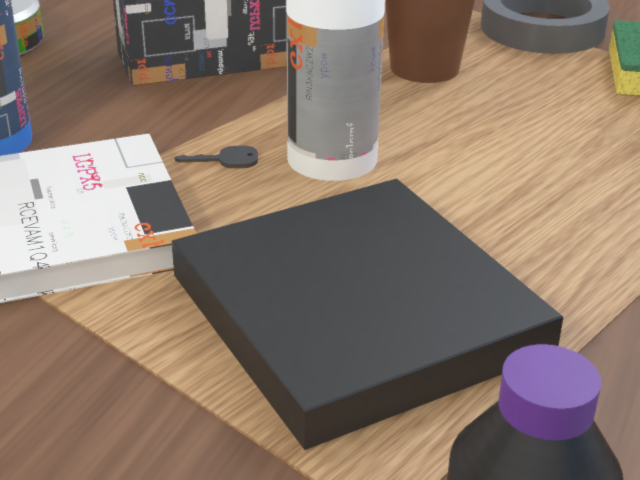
the key @ (x=227, y=157) range from camera ... 69.7 cm
the box @ (x=358, y=307) distance from lens ... 52.6 cm
the spot at pixel (x=262, y=303) depth from viewpoint ... 52.7 cm
viewer distance to the spot at pixel (x=228, y=122) ... 75.0 cm
